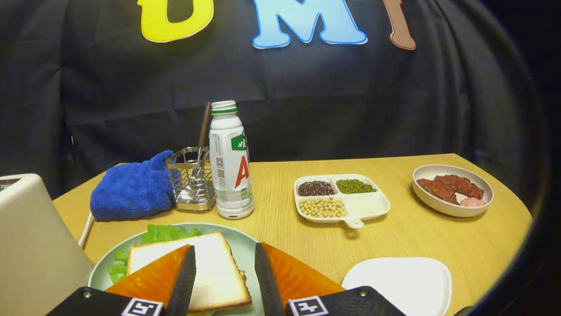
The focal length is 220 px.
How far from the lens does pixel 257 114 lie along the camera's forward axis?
0.63 meters

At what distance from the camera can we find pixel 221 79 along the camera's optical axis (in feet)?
1.97

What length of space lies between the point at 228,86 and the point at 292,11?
35.6 centimetres

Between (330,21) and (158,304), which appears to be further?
(330,21)

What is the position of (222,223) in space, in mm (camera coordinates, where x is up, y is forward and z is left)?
(-123, 330, 90)

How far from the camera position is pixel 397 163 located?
21.77 inches

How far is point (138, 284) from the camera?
0.234 feet

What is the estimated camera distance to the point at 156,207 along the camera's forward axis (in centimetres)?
32.6

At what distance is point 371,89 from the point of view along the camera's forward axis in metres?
0.61

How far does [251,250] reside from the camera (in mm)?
228

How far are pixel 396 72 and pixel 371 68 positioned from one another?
0.10 metres

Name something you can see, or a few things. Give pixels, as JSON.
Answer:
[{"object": "leafy greens", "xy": [158, 235]}]

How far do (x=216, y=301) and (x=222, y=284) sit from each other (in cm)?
1.8

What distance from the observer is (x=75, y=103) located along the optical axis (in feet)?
1.92

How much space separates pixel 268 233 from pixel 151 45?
735mm

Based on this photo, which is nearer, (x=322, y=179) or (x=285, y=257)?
(x=285, y=257)

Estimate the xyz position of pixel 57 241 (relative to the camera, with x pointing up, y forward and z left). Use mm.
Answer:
(-88, 101, 189)

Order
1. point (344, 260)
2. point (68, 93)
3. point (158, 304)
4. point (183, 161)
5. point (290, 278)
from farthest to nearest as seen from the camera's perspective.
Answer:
point (68, 93) > point (183, 161) > point (344, 260) > point (290, 278) > point (158, 304)
